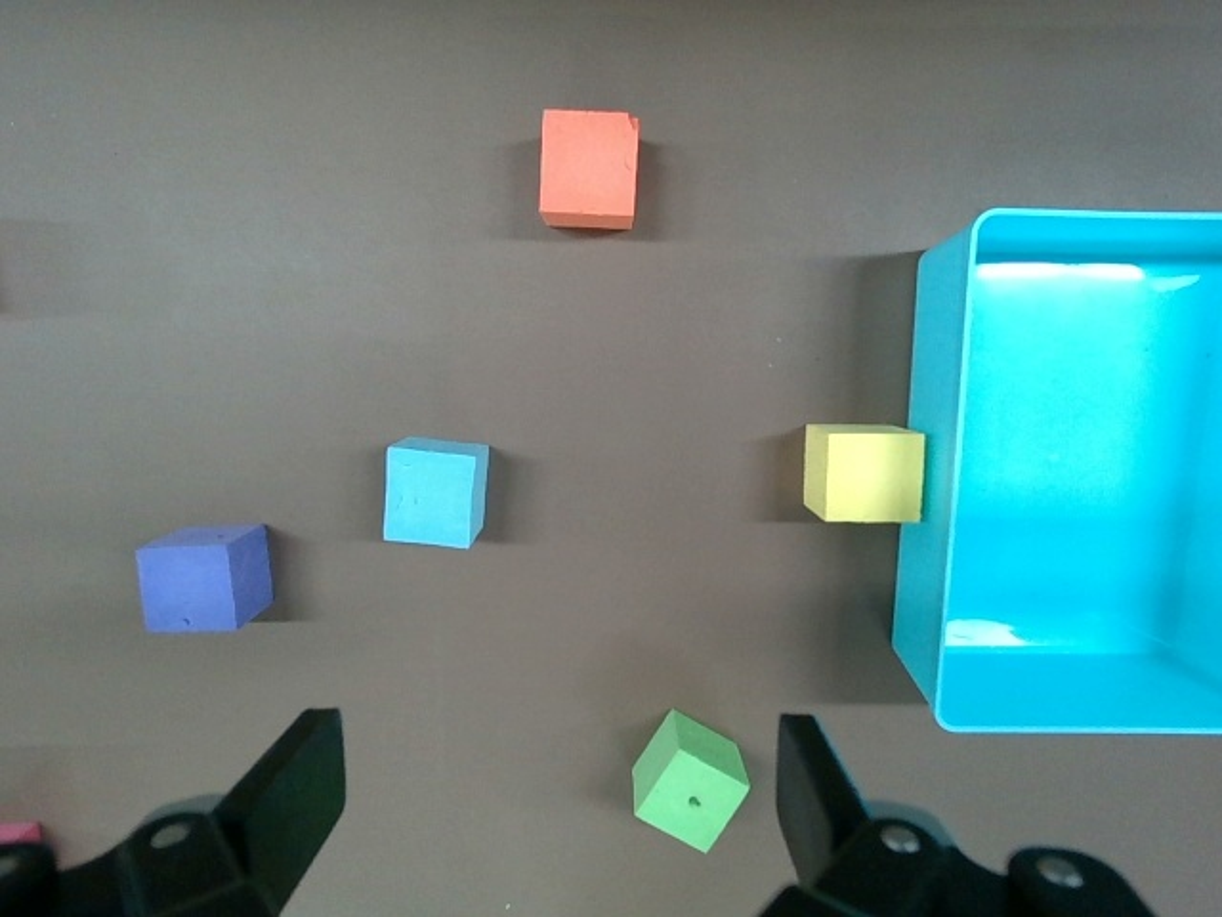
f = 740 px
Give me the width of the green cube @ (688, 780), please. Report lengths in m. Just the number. 0.081
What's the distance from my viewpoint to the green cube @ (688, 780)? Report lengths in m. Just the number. 0.516
